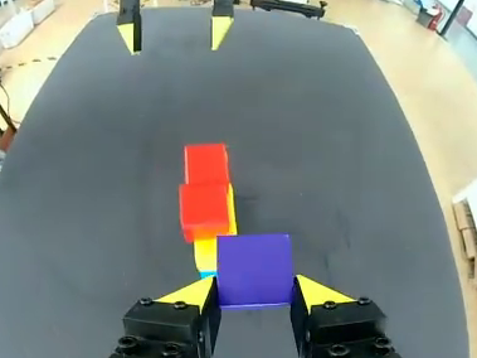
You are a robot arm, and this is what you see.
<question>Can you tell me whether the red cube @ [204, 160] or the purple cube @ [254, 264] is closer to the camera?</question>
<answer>purple cube</answer>
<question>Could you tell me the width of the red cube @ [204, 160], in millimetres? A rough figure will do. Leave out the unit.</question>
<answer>29</answer>
